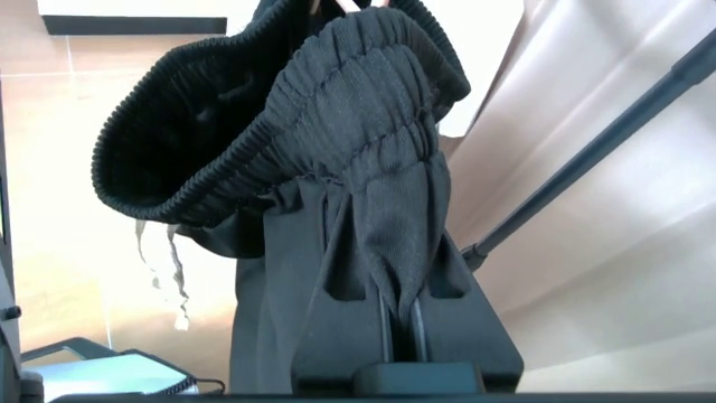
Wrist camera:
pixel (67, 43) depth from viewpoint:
1568 millimetres.
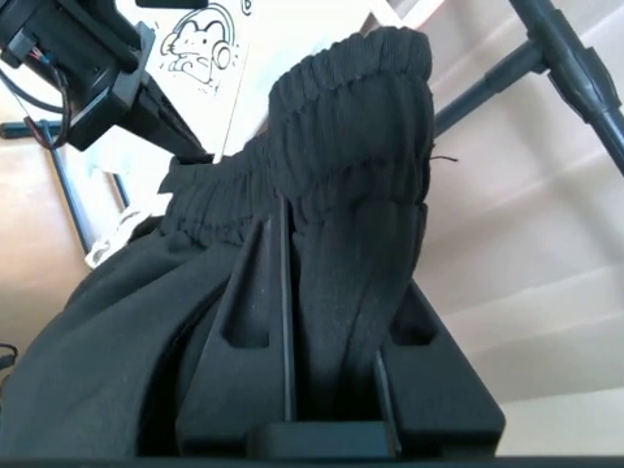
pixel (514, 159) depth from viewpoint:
620 millimetres.
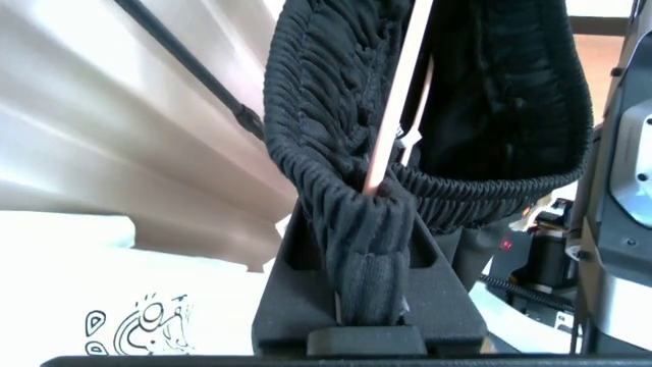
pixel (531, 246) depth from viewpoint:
926 millimetres.
